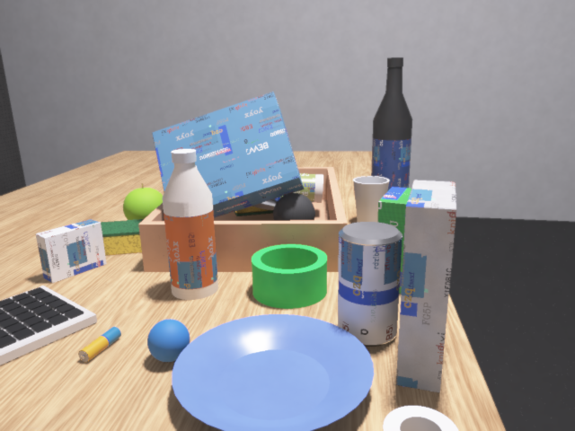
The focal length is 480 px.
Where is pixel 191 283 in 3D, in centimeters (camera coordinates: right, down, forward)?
(-12.3, 8.7, 61.5)

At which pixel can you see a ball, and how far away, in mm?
(294, 208), 724 mm

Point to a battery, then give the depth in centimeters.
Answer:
(99, 344), 50.3 centimeters

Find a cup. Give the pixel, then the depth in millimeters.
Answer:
(368, 197), 862 millimeters

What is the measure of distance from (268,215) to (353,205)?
19.7 cm

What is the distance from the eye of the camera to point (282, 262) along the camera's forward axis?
2.193 feet

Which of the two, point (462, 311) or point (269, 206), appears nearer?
point (269, 206)

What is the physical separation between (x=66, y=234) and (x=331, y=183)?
46.6 centimetres

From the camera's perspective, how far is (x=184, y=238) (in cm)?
59.6

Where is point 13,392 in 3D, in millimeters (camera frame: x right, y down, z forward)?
(-257, 167, 448)

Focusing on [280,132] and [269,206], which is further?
[269,206]

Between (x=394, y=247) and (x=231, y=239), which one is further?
(x=231, y=239)

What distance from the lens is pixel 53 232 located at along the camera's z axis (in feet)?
2.230

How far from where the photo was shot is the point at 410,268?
0.410 meters

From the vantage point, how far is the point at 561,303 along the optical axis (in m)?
2.296

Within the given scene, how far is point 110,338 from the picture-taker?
51.6 centimetres

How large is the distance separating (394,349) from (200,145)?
0.432 metres

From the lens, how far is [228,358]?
1.585ft

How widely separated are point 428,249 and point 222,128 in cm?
44.6

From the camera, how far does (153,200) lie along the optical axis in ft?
2.898
